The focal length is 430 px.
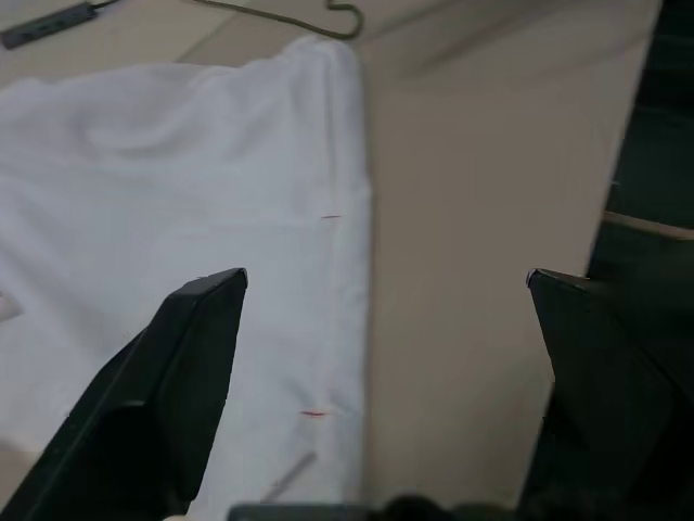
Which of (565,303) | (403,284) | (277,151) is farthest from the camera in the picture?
(277,151)

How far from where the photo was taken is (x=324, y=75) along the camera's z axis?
306 mm

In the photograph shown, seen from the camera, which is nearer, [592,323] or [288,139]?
[592,323]

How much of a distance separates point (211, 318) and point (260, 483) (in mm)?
102

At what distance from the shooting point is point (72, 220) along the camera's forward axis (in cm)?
25.8

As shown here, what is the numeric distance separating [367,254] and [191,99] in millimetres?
193

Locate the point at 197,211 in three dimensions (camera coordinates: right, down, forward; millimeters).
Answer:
(-84, -29, 243)

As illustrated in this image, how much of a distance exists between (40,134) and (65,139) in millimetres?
19

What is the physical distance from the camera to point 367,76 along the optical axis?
0.315 m

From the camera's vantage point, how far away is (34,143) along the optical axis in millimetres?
305

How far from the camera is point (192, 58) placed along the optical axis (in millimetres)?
401

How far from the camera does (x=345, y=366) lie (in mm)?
175

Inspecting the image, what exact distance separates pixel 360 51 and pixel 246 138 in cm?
13.3

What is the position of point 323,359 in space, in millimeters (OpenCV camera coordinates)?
(-9, 41, 178)

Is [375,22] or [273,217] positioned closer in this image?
[273,217]

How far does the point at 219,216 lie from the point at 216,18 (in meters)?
0.314

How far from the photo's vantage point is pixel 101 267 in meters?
0.226

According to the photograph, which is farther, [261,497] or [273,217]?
[273,217]

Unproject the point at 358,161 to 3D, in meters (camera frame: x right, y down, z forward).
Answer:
(0.007, -0.060, 0.255)

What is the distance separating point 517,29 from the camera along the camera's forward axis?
12.52 inches

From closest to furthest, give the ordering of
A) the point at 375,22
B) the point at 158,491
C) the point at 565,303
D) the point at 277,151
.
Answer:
the point at 158,491 < the point at 565,303 < the point at 277,151 < the point at 375,22

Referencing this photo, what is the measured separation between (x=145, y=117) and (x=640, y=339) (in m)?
0.329

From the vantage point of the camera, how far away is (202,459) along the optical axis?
0.242 feet
